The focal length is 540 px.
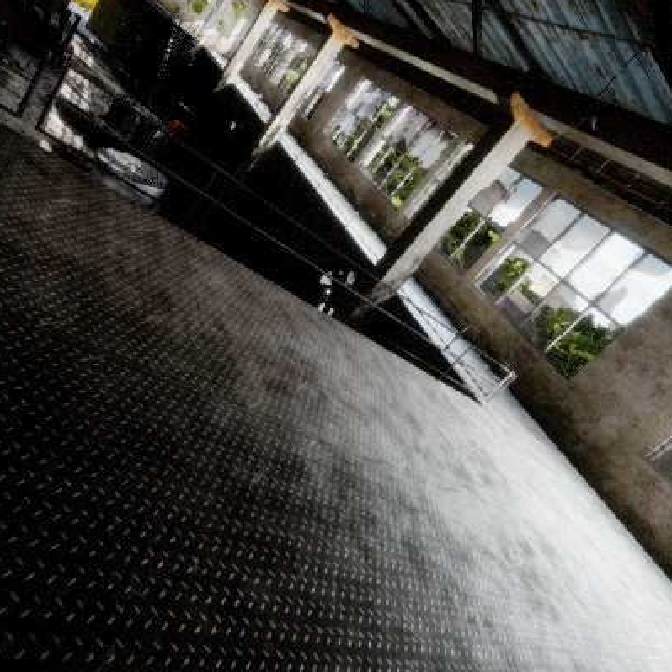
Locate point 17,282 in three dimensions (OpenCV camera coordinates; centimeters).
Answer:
(-164, -27, 280)

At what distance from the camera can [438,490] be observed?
14.3ft

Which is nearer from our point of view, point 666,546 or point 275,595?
point 275,595

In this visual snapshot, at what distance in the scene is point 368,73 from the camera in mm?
21548

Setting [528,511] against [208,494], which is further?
[528,511]

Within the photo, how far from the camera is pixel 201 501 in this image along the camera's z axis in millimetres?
2396

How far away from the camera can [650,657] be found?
15.1ft

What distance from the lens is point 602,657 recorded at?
3927mm

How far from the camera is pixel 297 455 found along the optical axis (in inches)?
129

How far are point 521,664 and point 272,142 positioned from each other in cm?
1759

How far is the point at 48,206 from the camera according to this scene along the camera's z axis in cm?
370

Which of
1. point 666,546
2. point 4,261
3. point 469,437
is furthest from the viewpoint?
point 666,546

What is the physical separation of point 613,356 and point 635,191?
11.0 feet

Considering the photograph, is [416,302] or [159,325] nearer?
[159,325]

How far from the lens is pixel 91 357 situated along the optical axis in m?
2.71

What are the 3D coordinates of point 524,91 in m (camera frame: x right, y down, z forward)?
(3.15, -4.03, 9.52)

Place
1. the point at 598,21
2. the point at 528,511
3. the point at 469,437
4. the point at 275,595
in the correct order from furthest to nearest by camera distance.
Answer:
the point at 598,21 > the point at 469,437 > the point at 528,511 > the point at 275,595

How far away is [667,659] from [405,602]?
12.5ft

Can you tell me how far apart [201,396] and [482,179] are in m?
8.06

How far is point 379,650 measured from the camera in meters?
2.38

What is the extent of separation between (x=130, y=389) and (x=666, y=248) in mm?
9998

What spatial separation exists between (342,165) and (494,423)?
47.5ft

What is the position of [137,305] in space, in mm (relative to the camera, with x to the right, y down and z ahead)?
(-1264, -178, 3441)
